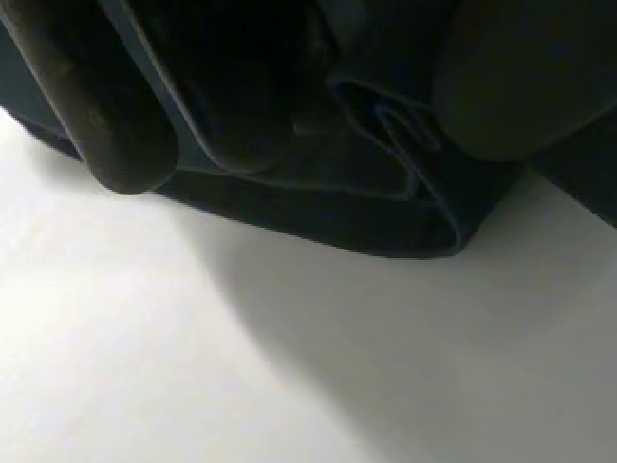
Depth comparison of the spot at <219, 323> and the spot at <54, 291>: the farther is the spot at <54, 291>.
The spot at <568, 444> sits 192 mm from the camera.
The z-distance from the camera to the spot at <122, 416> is 258 mm.
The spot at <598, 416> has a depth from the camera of 192 mm.
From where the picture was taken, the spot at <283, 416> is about 231 mm away.
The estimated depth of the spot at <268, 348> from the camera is 245 mm.
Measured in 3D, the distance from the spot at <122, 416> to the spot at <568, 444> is 145 mm.
